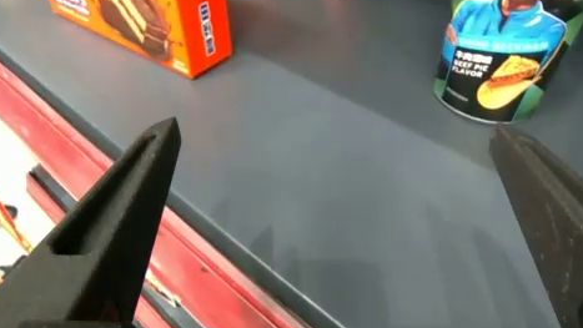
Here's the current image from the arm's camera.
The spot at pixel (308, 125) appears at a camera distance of 27.3 cm.
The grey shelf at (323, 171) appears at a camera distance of 24.7 cm.
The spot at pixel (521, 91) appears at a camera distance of 23.4 cm.
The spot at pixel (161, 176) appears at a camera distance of 11.0 cm.
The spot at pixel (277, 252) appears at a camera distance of 20.9 cm.
